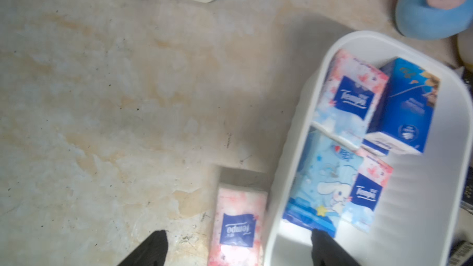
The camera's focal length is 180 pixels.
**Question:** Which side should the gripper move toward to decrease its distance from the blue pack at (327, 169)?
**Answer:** right

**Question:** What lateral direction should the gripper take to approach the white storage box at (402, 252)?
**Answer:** right

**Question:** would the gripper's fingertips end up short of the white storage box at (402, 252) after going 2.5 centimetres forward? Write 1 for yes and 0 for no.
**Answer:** 1

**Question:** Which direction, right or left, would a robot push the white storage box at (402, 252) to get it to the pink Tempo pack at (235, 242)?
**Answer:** left

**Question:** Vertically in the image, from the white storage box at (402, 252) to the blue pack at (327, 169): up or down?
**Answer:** up

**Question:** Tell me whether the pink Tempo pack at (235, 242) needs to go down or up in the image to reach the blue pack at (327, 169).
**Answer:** up

